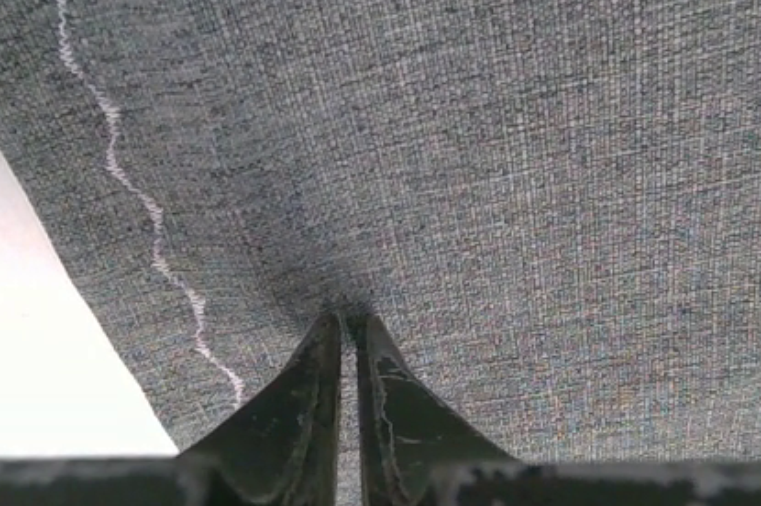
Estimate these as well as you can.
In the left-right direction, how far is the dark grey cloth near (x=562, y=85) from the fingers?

right: 36 millimeters

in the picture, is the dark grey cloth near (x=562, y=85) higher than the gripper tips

yes

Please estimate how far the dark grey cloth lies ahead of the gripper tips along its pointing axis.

14 millimeters

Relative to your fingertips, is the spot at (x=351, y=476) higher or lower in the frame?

lower

